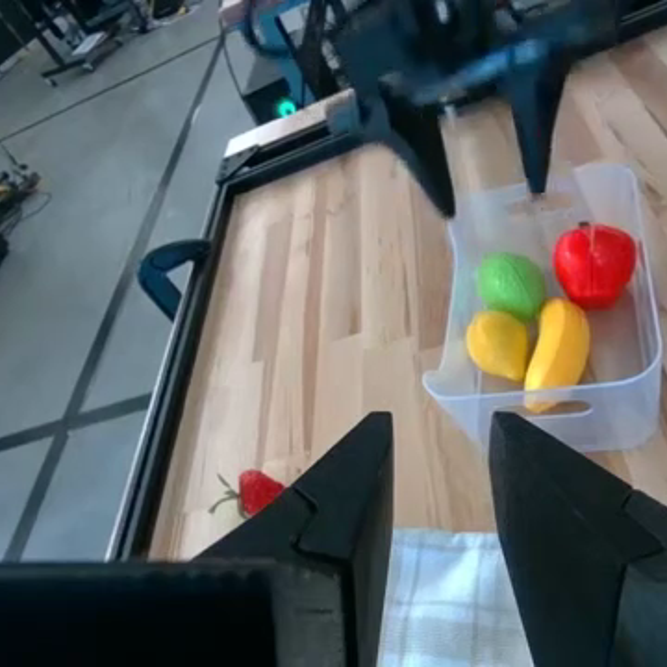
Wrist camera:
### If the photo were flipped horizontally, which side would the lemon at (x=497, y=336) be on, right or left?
left

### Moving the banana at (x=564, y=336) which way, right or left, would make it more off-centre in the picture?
right

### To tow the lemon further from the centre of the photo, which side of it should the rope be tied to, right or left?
right

